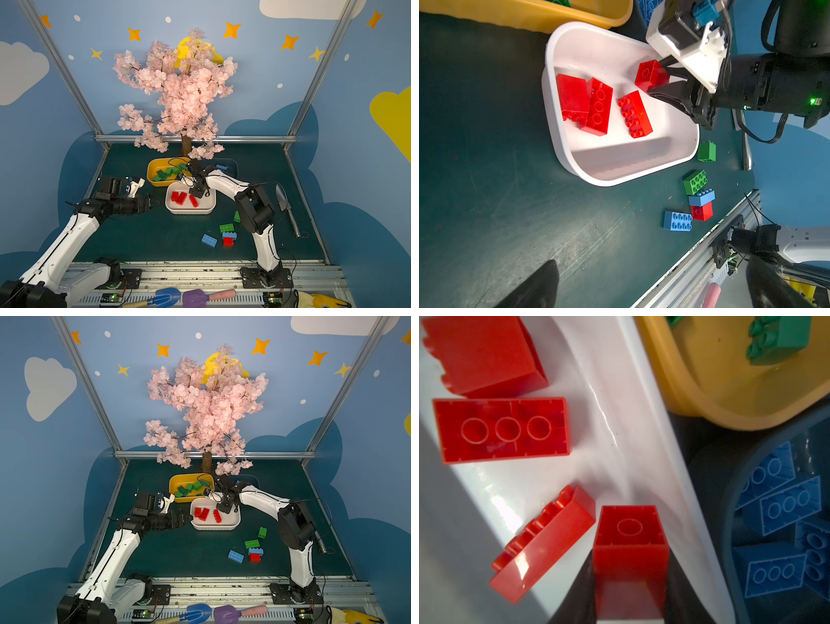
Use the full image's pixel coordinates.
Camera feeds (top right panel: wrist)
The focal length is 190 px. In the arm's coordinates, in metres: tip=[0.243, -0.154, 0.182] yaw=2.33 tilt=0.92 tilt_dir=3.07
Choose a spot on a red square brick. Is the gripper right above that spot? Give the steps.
Red square brick: pixel (651, 75)
Where the gripper would land: (546, 217)
Offset right in the picture ~ 0.100 m
Offset up in the picture ~ 0.170 m
Picture right, in the arm's axes = (cos(yaw), sin(yaw)) = (cos(2.33), sin(2.33)) = (-0.688, 0.725)
Picture up, in the arm's axes = (-sin(yaw), cos(yaw)) = (-0.725, -0.688)
Move = offset right * picture right + offset up * picture up = 0.100 * (-0.688, 0.725) + 0.170 * (-0.725, -0.688) = (-0.192, -0.044) m
New position = tip + move = (0.243, -0.154) + (-0.192, -0.044) = (0.051, -0.198) m
Distance to move = sqrt((-0.192)**2 + (-0.044)**2) = 0.197 m
Lined up (within 0.02 m)? 0.197 >= 0.02, so no
